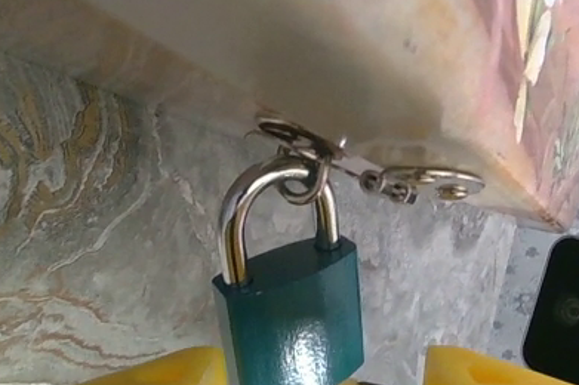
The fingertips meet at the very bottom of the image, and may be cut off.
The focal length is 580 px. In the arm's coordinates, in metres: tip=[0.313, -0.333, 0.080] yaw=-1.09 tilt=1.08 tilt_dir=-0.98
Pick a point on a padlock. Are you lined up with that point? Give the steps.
Padlock: at (292, 322)
Spot straight below the gripper: (59, 276)
Gap right in the image ≈ -0.001 m
Gap up in the image ≈ 0.011 m (measured in the arm's xy plane; from this camera angle, the point appears below the landing spot)
Image right, in the arm's axes = (cos(yaw), sin(yaw)) = (cos(-1.09), sin(-1.09)) = (0.462, -0.887)
Image up, in the arm's axes = (-sin(yaw), cos(yaw)) = (0.887, 0.462)
Move = gap right × image right + gap up × image up = -0.001 × (0.462, -0.887) + 0.011 × (0.887, 0.462) = (0.009, 0.006) m
New position = tip + move = (0.313, -0.333) + (0.009, 0.006) = (0.322, -0.327) m
Distance to move = √(0.009² + 0.006²) = 0.011 m
Lined up (within 0.02 m)? 0.011 < 0.02, so yes
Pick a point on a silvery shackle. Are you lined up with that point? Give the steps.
Silvery shackle: at (239, 216)
Spot straight below the gripper: (59, 276)
Gap right in the image ≈ -0.004 m
Gap up in the image ≈ 0.028 m
Image right, in the arm's axes = (cos(yaw), sin(yaw)) = (cos(-1.09), sin(-1.09)) = (0.462, -0.887)
Image up, in the arm's axes = (-sin(yaw), cos(yaw)) = (0.887, 0.462)
Move = gap right × image right + gap up × image up = -0.004 × (0.462, -0.887) + 0.028 × (0.887, 0.462) = (0.023, 0.016) m
New position = tip + move = (0.313, -0.333) + (0.023, 0.016) = (0.336, -0.317) m
Distance to move = √(0.023² + 0.016²) = 0.028 m
Lined up (within 0.02 m)? 0.028 ≥ 0.02, so no
